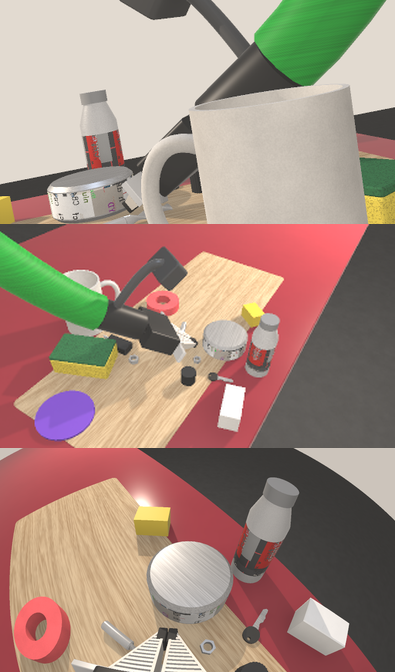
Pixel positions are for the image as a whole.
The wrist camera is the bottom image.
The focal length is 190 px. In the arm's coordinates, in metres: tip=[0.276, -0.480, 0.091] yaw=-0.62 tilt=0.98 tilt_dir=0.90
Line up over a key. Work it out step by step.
Key: pixel (254, 629)
Going straight down, the gripper lands at: (169, 635)
Gap right in the image ~ 0.086 m
Gap up in the image ~ 0.007 m
Image right, in the arm's axes = (cos(yaw), sin(yaw)) = (cos(-0.62), sin(-0.62)) = (0.814, -0.581)
Image up, in the arm's axes = (-sin(yaw), cos(yaw)) = (0.581, 0.814)
Move = gap right * image right + gap up * image up = 0.086 * (0.814, -0.581) + 0.007 * (0.581, 0.814) = (0.074, -0.044) m
Goal = tip + move = (0.276, -0.480) + (0.074, -0.044) = (0.350, -0.524) m
Length of the move = sqrt(0.074**2 + (-0.044)**2) = 0.086 m
Lined up before the move (within 0.02 m)? 0.086 >= 0.02, so no
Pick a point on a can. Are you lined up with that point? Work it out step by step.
Can: pixel (189, 581)
Going straight down, the gripper lands at: (169, 635)
Gap right in the image ~ 0.017 m
Gap up in the image ~ 0.042 m
Image right, in the arm's axes = (cos(yaw), sin(yaw)) = (cos(-0.62), sin(-0.62)) = (0.814, -0.581)
Image up, in the arm's axes = (-sin(yaw), cos(yaw)) = (0.581, 0.814)
Move = gap right * image right + gap up * image up = 0.017 * (0.814, -0.581) + 0.042 * (0.581, 0.814) = (0.038, 0.024) m
Goal = tip + move = (0.276, -0.480) + (0.038, 0.024) = (0.314, -0.456) m
Length of the move = sqrt(0.038**2 + 0.024**2) = 0.045 m
Lined up (within 0.02 m)? 0.045 >= 0.02, so no
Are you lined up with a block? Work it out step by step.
Block: pixel (152, 521)
Going straight down, the gripper lands at: (169, 635)
Gap right in the image ~ -0.034 m
Gap up in the image ~ 0.134 m
Image right, in the arm's axes = (cos(yaw), sin(yaw)) = (cos(-0.62), sin(-0.62)) = (0.814, -0.581)
Image up, in the arm's axes = (-sin(yaw), cos(yaw)) = (0.581, 0.814)
Move = gap right * image right + gap up * image up = -0.034 * (0.814, -0.581) + 0.134 * (0.581, 0.814) = (0.050, 0.129) m
Goal = tip + move = (0.276, -0.480) + (0.050, 0.129) = (0.326, -0.351) m
Length of the move = sqrt(0.050**2 + 0.129**2) = 0.138 m
Lined up (within 0.02 m)? 0.138 >= 0.02, so no
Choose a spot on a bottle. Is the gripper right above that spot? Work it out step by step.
Bottle: pixel (264, 530)
Going straight down, the gripper lands at: (169, 635)
Gap right in the image ~ 0.078 m
Gap up in the image ~ 0.069 m
Image right, in the arm's axes = (cos(yaw), sin(yaw)) = (cos(-0.62), sin(-0.62)) = (0.814, -0.581)
Image up, in the arm's axes = (-sin(yaw), cos(yaw)) = (0.581, 0.814)
Move = gap right * image right + gap up * image up = 0.078 * (0.814, -0.581) + 0.069 * (0.581, 0.814) = (0.104, 0.011) m
Goal = tip + move = (0.276, -0.480) + (0.104, 0.011) = (0.380, -0.469) m
Length of the move = sqrt(0.104**2 + 0.011**2) = 0.105 m
Lined up (within 0.02 m)? 0.105 >= 0.02, so no
